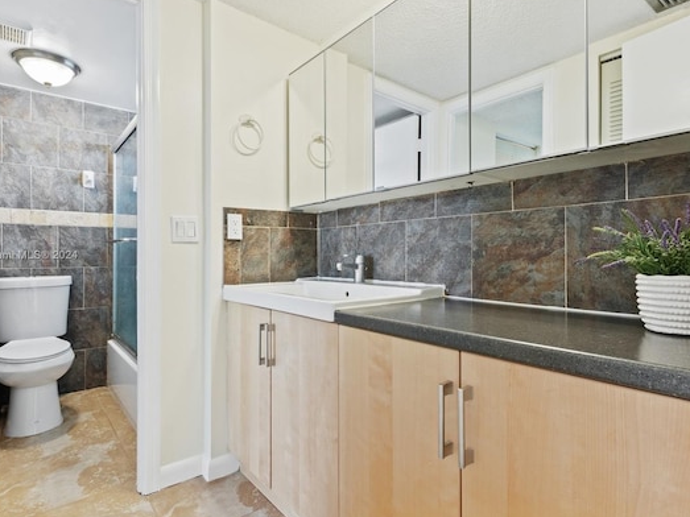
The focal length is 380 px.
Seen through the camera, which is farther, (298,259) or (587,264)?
(298,259)

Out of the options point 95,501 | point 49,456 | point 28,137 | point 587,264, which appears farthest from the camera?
point 28,137

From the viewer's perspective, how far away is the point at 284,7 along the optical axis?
5.90 feet

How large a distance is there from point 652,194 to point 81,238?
3.23 m

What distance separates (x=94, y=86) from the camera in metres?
2.56

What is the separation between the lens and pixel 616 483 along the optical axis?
0.64 metres

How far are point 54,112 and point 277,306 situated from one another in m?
2.55

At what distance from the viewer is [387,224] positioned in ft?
5.93

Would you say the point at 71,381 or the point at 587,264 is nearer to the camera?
the point at 587,264

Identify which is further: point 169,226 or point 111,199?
point 111,199

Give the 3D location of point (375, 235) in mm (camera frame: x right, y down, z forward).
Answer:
(144, -112, 1861)

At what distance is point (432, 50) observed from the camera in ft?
4.94

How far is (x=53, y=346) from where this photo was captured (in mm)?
2242

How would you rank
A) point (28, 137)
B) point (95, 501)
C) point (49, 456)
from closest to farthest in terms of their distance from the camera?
1. point (95, 501)
2. point (49, 456)
3. point (28, 137)

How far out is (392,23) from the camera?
164 centimetres

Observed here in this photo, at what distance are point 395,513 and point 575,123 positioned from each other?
117 cm

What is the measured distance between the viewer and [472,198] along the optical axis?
1482mm

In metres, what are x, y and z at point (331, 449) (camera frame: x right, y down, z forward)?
(-0.04, 0.58, 1.18)

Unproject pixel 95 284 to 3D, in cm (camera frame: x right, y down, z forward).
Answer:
(-185, 19, 278)

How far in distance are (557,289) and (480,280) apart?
0.26 m

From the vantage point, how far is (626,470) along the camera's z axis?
0.64m

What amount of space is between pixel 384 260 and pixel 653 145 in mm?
1057

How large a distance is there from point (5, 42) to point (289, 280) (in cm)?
204
